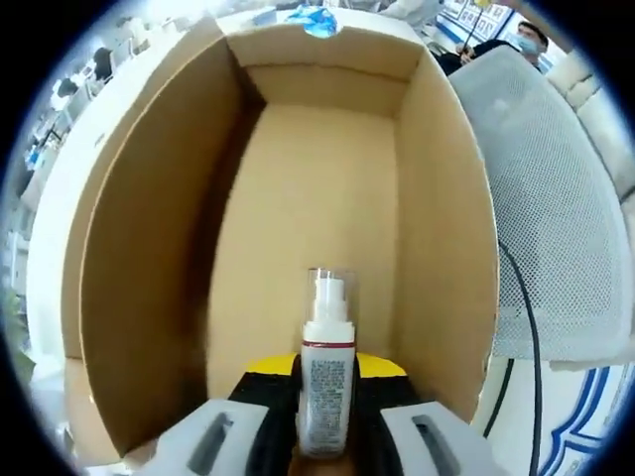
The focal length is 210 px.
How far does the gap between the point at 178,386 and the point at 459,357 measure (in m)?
0.167

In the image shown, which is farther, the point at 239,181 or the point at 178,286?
the point at 239,181

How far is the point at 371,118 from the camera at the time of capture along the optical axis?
0.536 ft

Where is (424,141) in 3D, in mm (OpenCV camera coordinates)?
(61, -74, 106)

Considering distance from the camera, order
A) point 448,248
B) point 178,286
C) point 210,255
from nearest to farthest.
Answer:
point 448,248 < point 178,286 < point 210,255

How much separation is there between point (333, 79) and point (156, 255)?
0.183 m

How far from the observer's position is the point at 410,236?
4.87 inches

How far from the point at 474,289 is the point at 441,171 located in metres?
0.063

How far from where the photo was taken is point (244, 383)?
0.070 metres

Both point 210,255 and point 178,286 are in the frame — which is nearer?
point 178,286

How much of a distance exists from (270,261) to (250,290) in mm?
23

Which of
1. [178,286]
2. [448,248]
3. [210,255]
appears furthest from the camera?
[210,255]

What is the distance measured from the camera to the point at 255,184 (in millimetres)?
142

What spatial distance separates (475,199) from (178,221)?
0.156 meters

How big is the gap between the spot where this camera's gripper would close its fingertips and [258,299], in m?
0.049

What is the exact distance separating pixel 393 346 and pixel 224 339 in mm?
114

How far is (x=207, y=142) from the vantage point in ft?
0.379

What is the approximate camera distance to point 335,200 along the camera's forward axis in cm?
14.6

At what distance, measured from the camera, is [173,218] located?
0.100 metres

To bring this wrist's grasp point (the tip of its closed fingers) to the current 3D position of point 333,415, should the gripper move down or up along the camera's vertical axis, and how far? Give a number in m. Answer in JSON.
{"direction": "down", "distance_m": 0.028}

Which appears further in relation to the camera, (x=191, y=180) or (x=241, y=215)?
(x=241, y=215)

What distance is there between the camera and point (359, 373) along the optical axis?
8.6 cm

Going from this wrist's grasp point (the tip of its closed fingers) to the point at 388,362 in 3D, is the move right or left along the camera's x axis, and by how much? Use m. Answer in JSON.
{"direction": "right", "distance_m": 0.033}

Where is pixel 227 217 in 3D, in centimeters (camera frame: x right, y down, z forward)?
(-7.2, -3.0, 13.7)

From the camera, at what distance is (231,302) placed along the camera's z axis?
128 millimetres

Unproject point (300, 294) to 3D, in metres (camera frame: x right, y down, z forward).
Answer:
(-0.017, 0.023, 0.132)

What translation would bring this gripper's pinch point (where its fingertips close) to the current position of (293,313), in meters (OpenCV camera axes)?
(-0.019, -0.015, 0.006)
